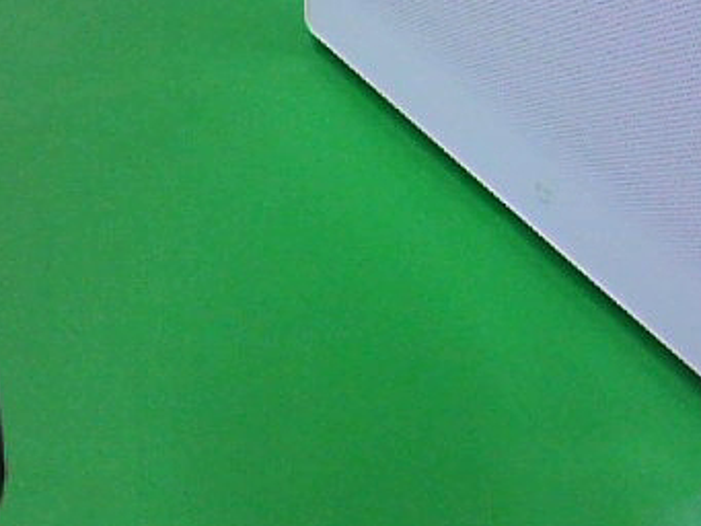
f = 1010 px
<question>From where this photo was taken, how far away is the spot at <286, 362>, in centimetres?</question>
<answer>41.4 cm</answer>
<question>From the camera, how far is the spot at <554, 220>, in centimetres?</question>
<answer>42.3 cm</answer>
<question>Assess if the spot at <677, 309> is at a larger distance from the camera than the spot at <360, 229>.</question>
<answer>no</answer>
<question>Which of the spot at <31, 163> or the spot at <173, 453> is the shorter distance from the camera?</question>
<answer>the spot at <173, 453></answer>
<question>From this vantage point, how far off is the spot at <541, 216>, in centimetres?</question>
<answer>42.9 cm</answer>
<question>Compute the norm of the vector from the spot at <31, 163> to the spot at <286, 362>. Measure in centimetres.</question>
<answer>16.1 cm</answer>
<question>Measure the straight-line distance from the spot at <541, 216> to the spot at <554, 220>. Measure in centimetres.</question>
<answer>0.7 cm</answer>
